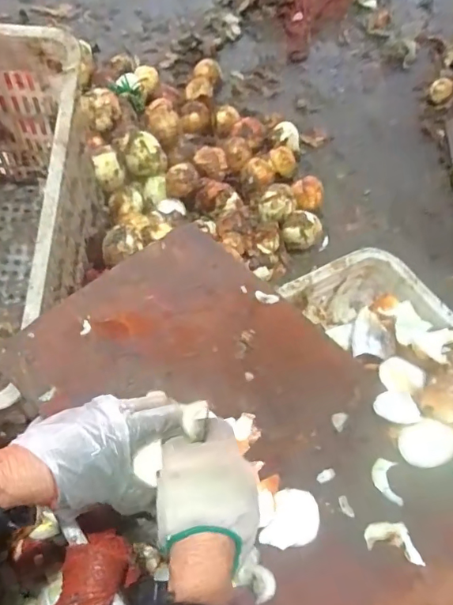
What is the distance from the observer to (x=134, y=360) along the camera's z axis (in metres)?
0.52

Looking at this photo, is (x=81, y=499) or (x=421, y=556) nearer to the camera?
(x=81, y=499)

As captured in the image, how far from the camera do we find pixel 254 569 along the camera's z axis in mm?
394

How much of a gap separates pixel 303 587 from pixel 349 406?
19.9 cm

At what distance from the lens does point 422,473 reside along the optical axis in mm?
477

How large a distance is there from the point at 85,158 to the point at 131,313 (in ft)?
1.32

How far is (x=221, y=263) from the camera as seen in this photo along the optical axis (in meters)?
0.60

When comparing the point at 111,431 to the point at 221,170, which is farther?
the point at 221,170

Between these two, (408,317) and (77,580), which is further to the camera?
(408,317)

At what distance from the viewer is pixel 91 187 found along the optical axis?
2.962 ft

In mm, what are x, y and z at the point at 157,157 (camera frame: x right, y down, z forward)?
(-141, -248, 1026)

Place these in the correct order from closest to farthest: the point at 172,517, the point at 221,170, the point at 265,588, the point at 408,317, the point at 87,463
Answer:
the point at 172,517 → the point at 87,463 → the point at 265,588 → the point at 408,317 → the point at 221,170

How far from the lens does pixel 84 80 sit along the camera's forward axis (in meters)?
1.29

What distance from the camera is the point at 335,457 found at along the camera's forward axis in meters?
0.48

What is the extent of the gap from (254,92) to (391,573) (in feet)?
3.95

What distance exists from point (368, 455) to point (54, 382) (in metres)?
0.34

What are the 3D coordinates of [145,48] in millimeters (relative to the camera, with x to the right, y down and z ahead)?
(-223, -589, 1430)

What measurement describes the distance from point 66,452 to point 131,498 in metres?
0.07

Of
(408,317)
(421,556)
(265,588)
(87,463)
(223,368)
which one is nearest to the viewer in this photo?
(87,463)

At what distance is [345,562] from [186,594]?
0.21 m

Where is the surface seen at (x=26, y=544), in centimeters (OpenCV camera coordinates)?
(-27.6, 33.2, 56.8)

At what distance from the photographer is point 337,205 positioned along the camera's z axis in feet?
4.76

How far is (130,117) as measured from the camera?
3.834 feet
